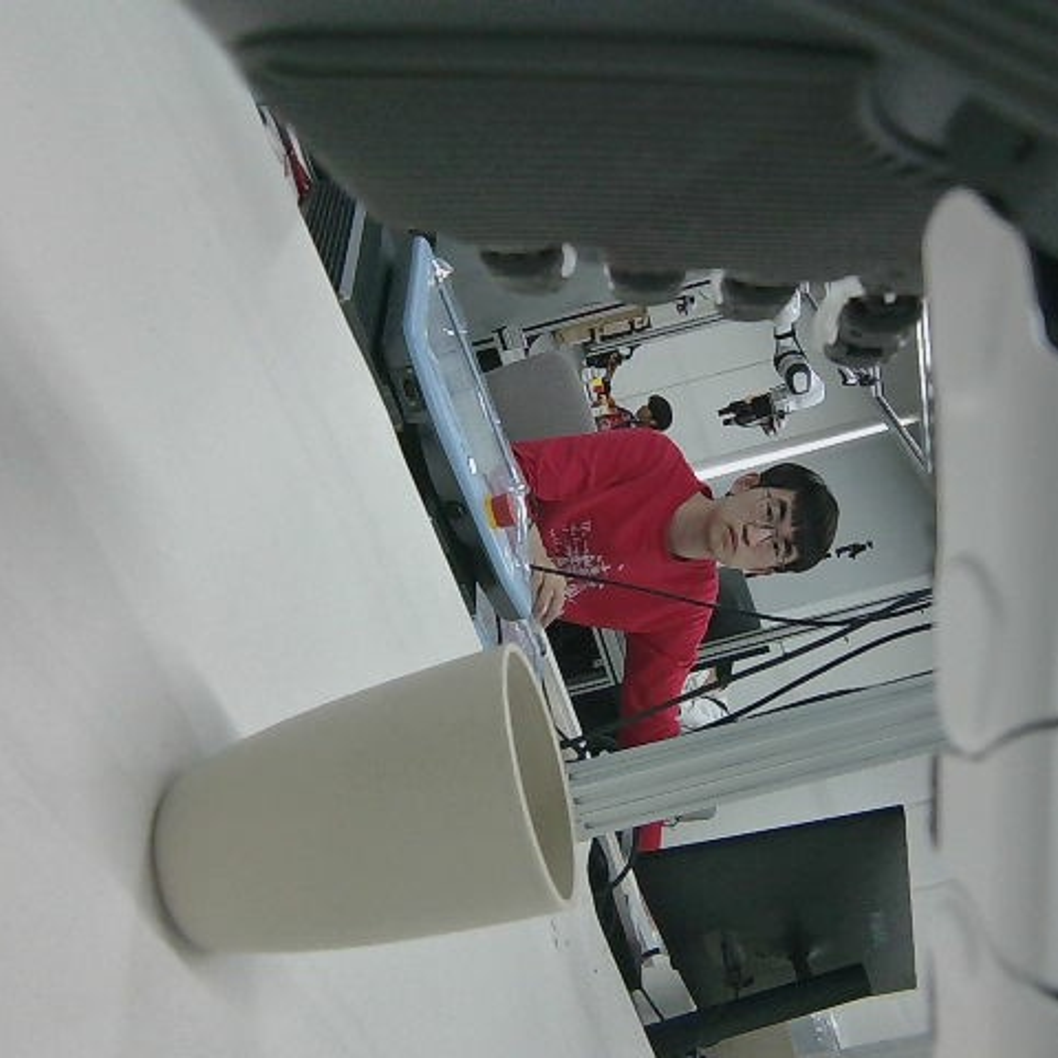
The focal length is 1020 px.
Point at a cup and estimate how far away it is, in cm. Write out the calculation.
Pixel: (402, 810)
Endpoints: (157, 872), (563, 770)
Apparent size = √((563 - 157)² + (872 - 770)²) = 419 px
True size ≈ 10.3 cm
Distance = focal length × true size / apparent size = 1020 × 10.3 / 419 = 25.1 cm
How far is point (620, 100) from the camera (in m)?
0.08
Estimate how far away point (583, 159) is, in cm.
8.2
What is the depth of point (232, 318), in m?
0.38
